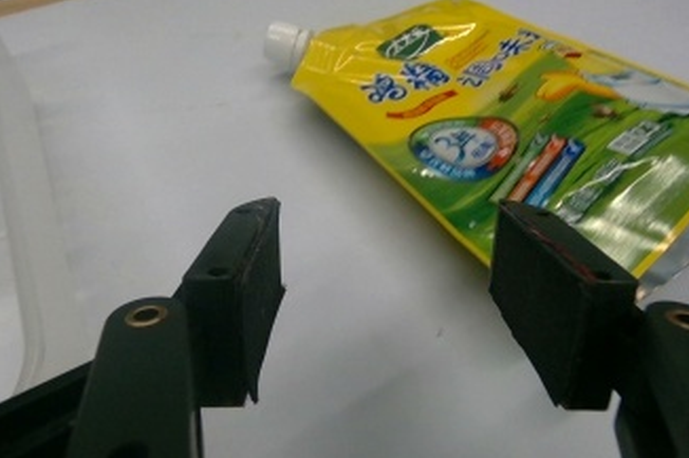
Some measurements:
Depth estimate for the white cap, please. Give it in cm. Return JSON.
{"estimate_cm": 22.6}
How broad is the white cap (cm)? Return JSON.
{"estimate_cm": 2.1}
